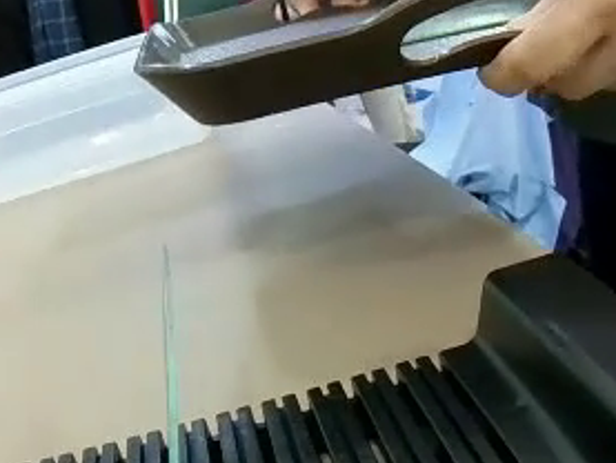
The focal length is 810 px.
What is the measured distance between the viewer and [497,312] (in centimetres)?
25.8

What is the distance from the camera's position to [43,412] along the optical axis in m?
0.326

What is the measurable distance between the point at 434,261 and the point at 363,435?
0.530 ft

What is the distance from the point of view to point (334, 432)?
24.9cm

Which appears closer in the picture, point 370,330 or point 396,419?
point 396,419

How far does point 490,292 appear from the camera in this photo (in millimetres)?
262

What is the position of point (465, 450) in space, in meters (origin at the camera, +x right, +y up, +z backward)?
(0.047, -0.063, -0.226)

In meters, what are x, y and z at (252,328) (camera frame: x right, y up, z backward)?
(-0.025, -0.044, -0.366)

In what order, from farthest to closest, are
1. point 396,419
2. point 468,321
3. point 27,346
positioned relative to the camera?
1. point 27,346
2. point 468,321
3. point 396,419

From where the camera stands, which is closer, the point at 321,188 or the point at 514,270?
the point at 514,270

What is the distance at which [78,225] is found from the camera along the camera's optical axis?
603 mm

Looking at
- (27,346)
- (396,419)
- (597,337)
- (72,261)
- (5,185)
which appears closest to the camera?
(597,337)

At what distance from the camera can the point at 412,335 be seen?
325 millimetres

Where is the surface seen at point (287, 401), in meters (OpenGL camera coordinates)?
(-0.006, -0.058, -0.271)

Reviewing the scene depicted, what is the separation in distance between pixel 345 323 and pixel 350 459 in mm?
118

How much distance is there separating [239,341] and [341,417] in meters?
0.108

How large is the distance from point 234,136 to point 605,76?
47.7cm

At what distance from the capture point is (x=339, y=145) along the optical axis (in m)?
0.638

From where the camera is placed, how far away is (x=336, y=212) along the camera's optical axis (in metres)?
0.491

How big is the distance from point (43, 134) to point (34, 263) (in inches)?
8.41

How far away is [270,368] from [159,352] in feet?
0.205

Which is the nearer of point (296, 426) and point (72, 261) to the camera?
point (296, 426)

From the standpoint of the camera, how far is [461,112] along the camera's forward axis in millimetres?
2135
